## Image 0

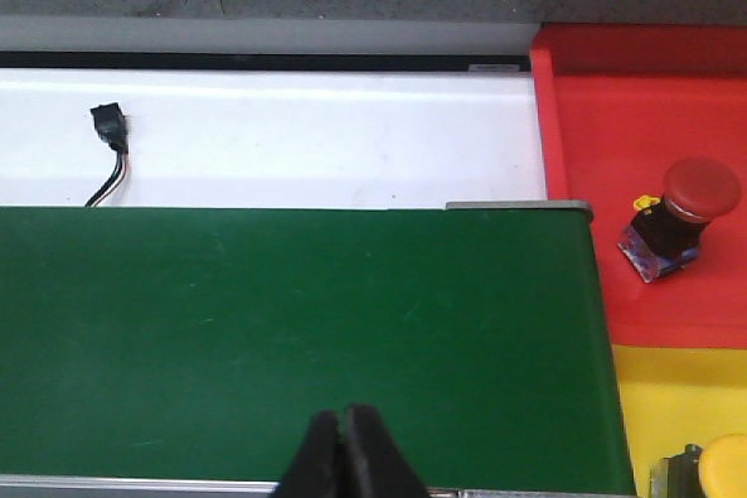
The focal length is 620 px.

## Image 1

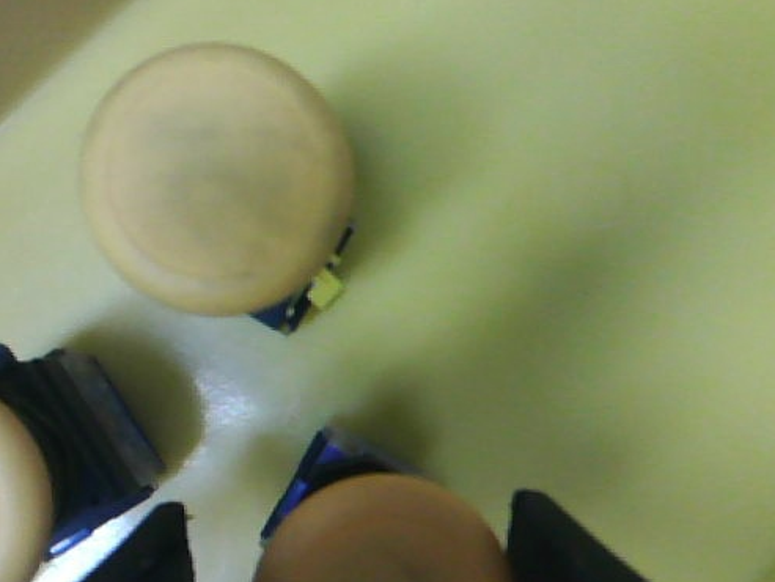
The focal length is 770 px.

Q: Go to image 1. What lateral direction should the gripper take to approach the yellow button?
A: Left
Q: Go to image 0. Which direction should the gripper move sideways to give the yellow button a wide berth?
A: Left
